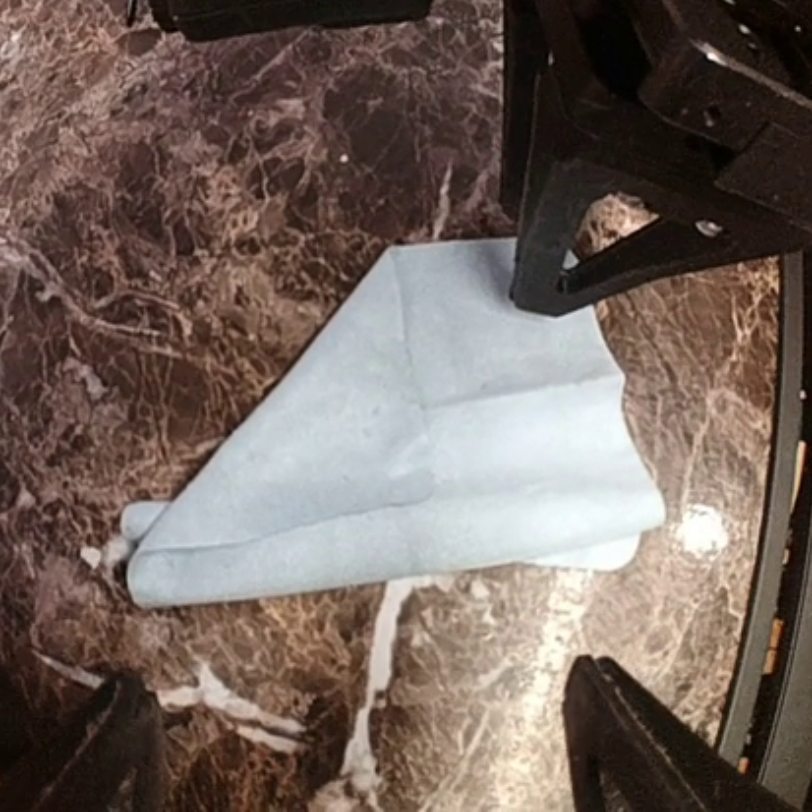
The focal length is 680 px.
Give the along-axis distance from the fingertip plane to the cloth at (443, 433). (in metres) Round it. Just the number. 0.09
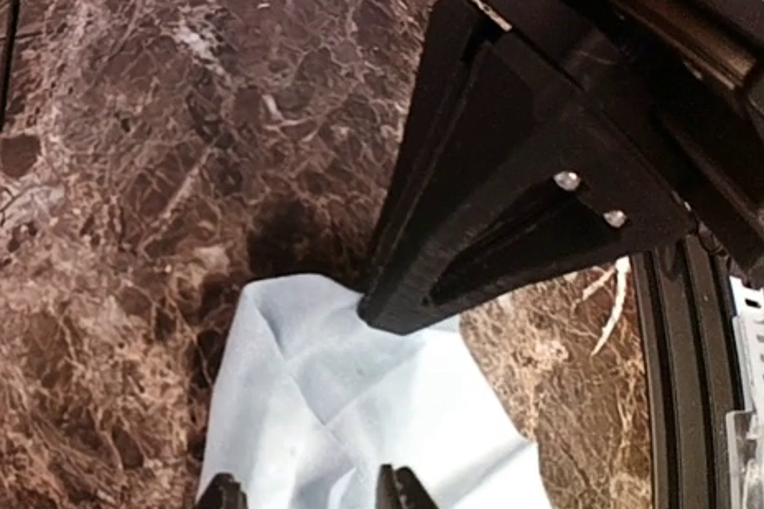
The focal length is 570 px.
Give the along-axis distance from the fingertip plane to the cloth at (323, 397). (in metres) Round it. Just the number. 0.05
